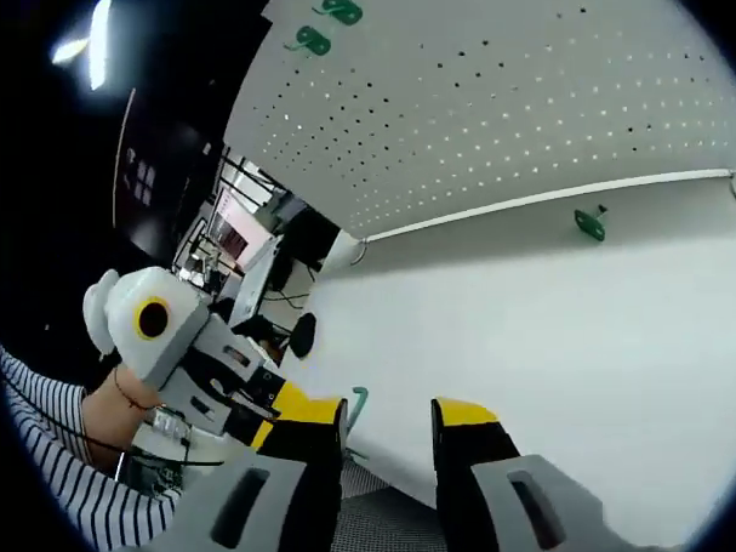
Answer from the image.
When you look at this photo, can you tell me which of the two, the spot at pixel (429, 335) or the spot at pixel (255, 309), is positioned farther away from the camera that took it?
the spot at pixel (255, 309)
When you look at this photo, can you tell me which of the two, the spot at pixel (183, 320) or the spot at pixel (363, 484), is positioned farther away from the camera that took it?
the spot at pixel (363, 484)
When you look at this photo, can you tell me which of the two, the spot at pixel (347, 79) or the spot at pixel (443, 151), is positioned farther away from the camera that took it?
the spot at pixel (443, 151)
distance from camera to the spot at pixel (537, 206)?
261 mm
